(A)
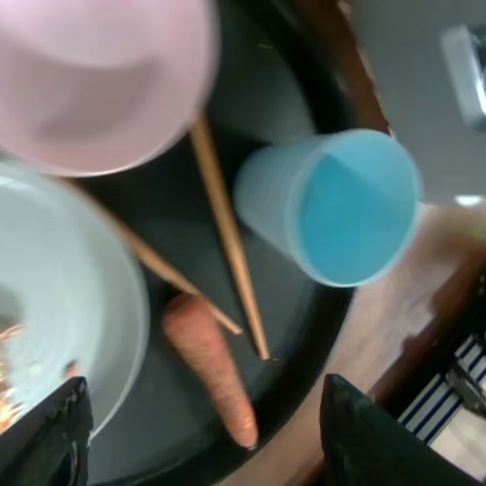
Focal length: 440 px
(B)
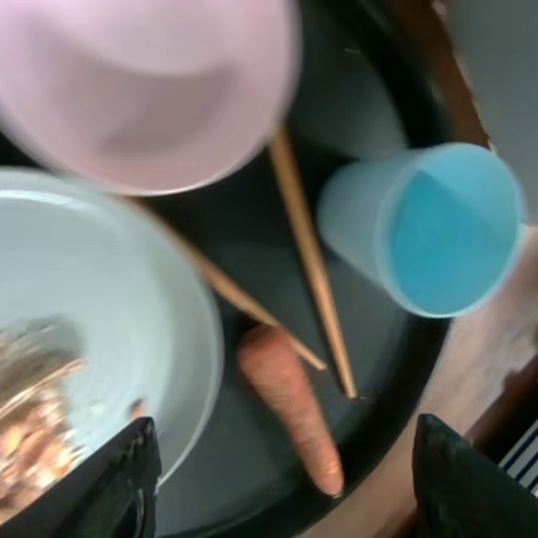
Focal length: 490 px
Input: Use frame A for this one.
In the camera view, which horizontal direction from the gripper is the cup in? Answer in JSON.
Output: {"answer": "right"}
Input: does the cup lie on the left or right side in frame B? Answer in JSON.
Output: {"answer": "right"}
